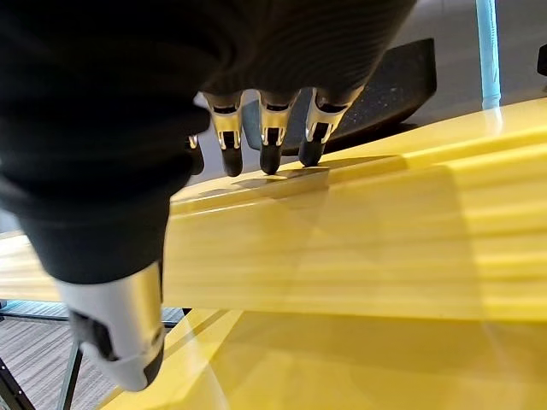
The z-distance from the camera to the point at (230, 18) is 0.050 metres.
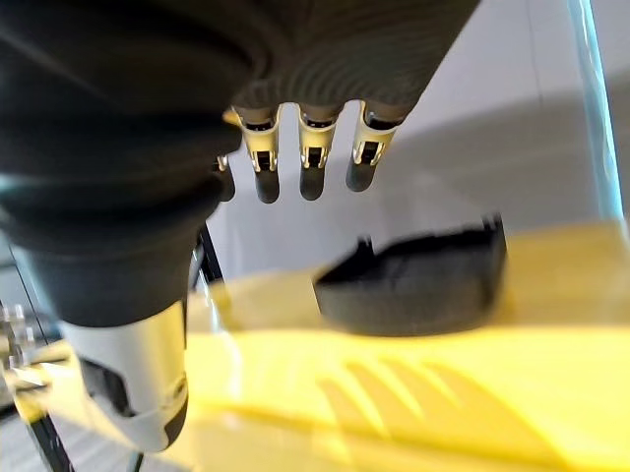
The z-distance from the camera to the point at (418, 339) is 0.177 metres.
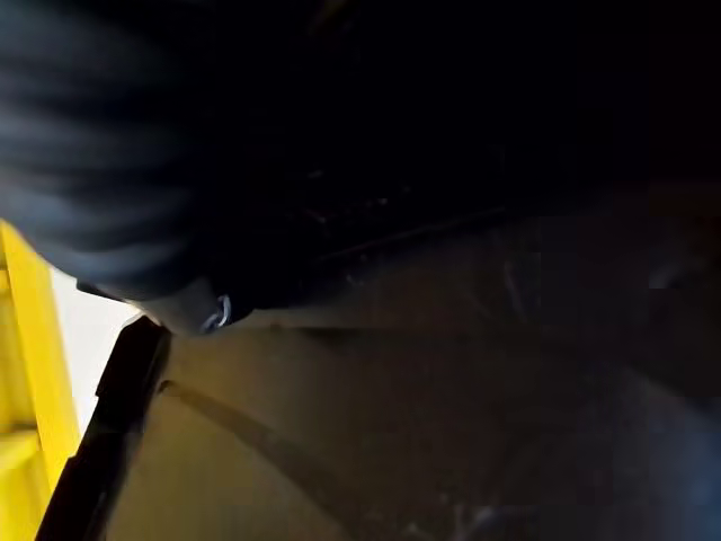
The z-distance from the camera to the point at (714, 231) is 0.062 metres.
